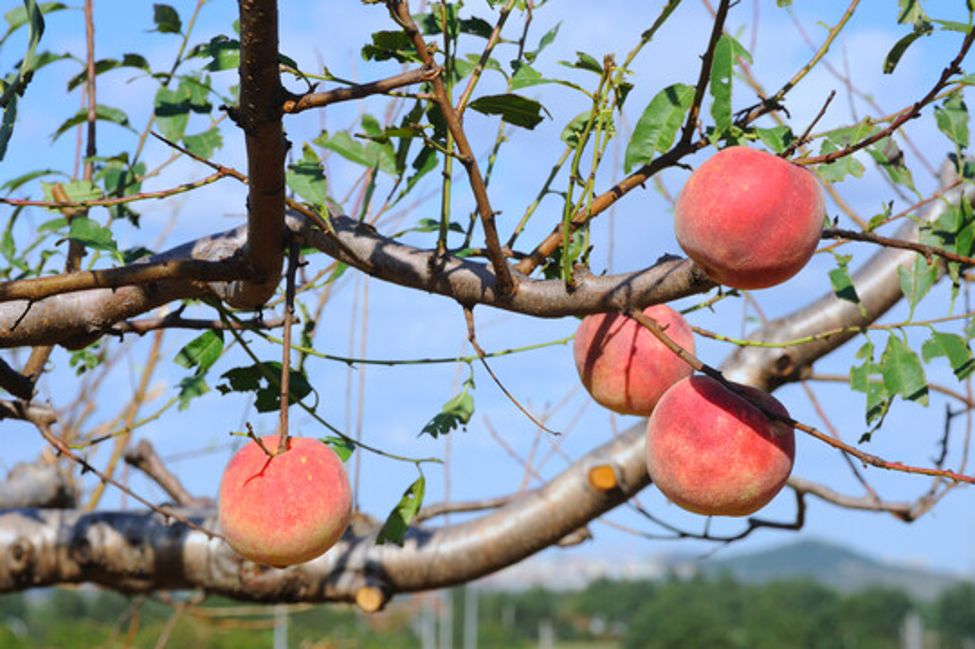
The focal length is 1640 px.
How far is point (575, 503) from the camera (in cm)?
135.3
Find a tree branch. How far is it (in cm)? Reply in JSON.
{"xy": [359, 91], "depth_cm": 80.5}
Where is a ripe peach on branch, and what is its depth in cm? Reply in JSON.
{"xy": [750, 217], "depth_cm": 83.8}
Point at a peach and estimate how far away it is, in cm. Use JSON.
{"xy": [718, 447], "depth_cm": 90.2}
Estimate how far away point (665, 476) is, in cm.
92.2
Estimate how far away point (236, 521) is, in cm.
89.5
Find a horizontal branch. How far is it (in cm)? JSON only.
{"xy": [483, 278], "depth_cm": 91.8}
